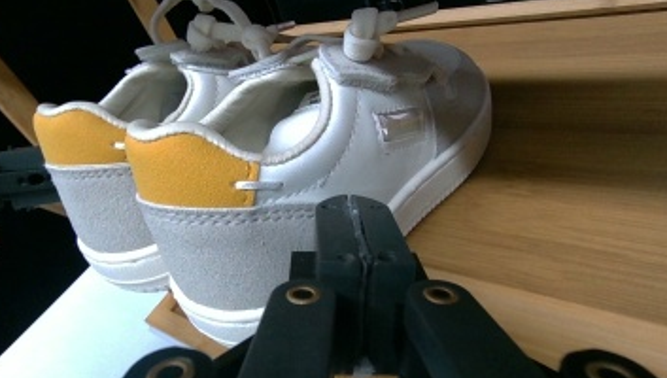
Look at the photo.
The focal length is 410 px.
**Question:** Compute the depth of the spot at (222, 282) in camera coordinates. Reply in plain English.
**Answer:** Roughly 14.2 centimeters from the viewpoint.

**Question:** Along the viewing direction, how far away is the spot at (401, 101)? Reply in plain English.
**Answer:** The camera is 14.5 centimeters from the spot at (401, 101).

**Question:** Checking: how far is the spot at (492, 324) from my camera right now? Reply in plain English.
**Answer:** I'd say 6.4 centimeters.

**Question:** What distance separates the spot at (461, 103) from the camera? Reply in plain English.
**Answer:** Maybe 15.6 centimeters.

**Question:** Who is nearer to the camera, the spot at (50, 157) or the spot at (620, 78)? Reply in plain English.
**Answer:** Pretty sure it's the spot at (50, 157).

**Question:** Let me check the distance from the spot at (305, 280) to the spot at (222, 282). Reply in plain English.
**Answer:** I get 7.7 centimeters.

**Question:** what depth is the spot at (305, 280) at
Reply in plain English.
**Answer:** The spot at (305, 280) sits about 7.5 centimeters away.

